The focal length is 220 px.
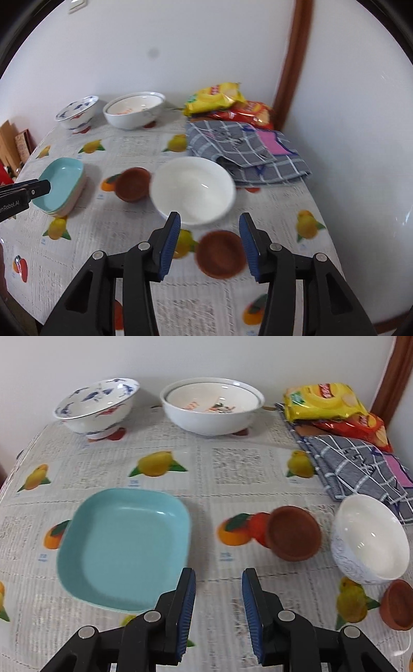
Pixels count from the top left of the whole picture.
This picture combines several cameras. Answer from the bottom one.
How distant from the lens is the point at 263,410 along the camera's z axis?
0.489 metres

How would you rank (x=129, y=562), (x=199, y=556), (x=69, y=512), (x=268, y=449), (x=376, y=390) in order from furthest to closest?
1. (x=376, y=390)
2. (x=268, y=449)
3. (x=69, y=512)
4. (x=199, y=556)
5. (x=129, y=562)

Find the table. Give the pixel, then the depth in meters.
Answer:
(229, 471), 0.341 meters

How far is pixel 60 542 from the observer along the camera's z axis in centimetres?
24.8

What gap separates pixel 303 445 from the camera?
1.262 ft

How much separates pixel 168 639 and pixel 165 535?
0.186 meters

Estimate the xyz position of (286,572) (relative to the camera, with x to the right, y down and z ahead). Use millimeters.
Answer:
(94, 79, 237)

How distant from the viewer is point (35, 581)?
0.686ft

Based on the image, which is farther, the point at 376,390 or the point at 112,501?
the point at 376,390

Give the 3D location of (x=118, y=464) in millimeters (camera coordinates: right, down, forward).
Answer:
(-147, -67, 343)

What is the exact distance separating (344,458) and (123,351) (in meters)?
0.492

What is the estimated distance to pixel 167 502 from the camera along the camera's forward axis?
0.255 m

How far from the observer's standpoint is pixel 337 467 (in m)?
0.296

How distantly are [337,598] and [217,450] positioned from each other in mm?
285

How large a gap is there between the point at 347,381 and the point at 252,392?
12.68 inches

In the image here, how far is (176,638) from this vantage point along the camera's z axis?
67 millimetres

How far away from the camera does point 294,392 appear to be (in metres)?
0.419

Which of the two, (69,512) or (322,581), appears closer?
(322,581)
